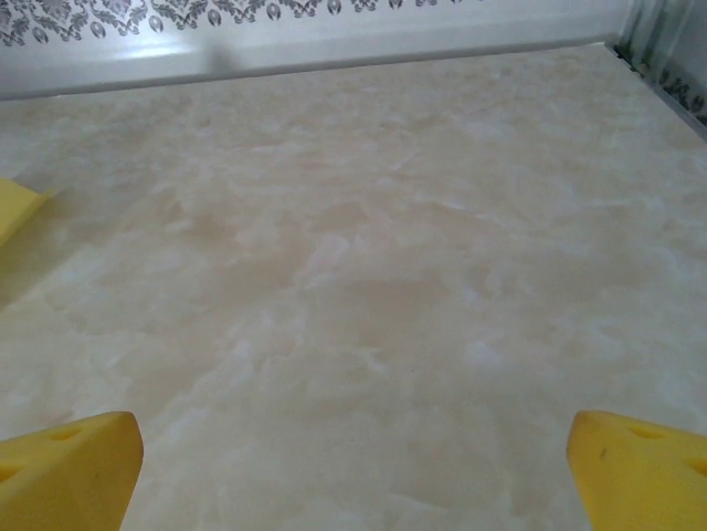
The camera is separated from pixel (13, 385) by 21.0 cm.
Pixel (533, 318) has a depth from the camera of 21.3 cm.
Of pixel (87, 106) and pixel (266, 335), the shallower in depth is pixel (266, 335).
